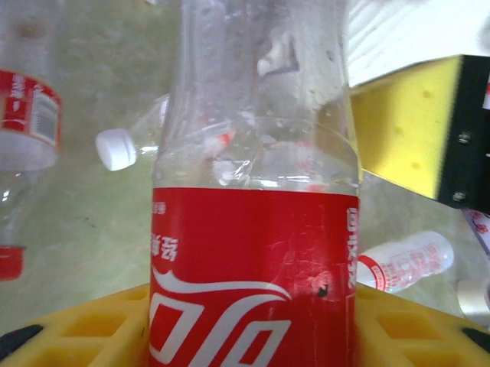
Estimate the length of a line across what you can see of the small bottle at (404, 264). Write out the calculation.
Physical size ~ 4.9 cm
Edge pixels: (396, 242), (411, 284)
Size in the image = sqrt((411 - 396)**2 + (284 - 242)**2) = 45 px
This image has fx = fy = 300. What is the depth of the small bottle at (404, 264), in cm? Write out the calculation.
Distance from the camera = focal length * physical size / size in the image = 300 * 4.9 / 45 = 32.7 cm
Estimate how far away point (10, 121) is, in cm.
18.0
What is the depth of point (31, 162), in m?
0.195
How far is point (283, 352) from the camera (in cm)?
5.5
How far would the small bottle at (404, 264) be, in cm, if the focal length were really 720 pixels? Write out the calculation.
Distance from the camera = focal length * physical size / size in the image = 720 * 4.9 / 45 = 78.4 cm
